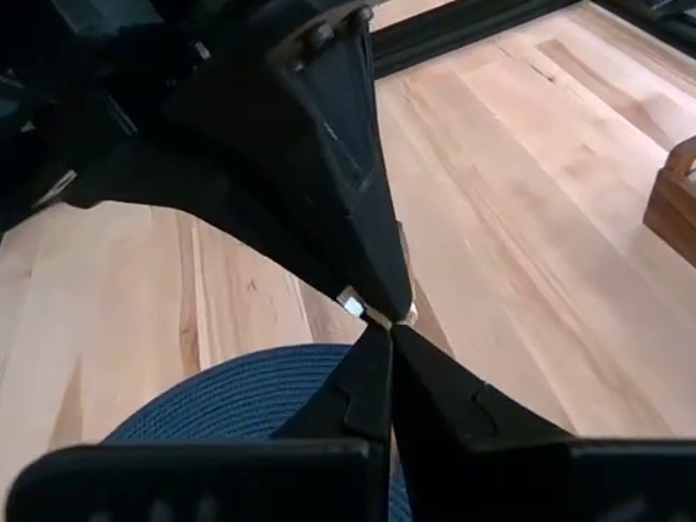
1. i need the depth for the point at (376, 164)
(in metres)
Approx. 0.11 metres
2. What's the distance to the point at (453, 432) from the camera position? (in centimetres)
Approx. 6 centimetres
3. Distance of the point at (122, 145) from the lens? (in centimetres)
Approx. 9 centimetres
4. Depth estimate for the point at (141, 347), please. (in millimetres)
Approx. 373 millimetres
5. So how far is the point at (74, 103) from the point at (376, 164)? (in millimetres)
Approx. 64 millimetres
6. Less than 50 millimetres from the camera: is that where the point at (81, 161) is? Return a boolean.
False
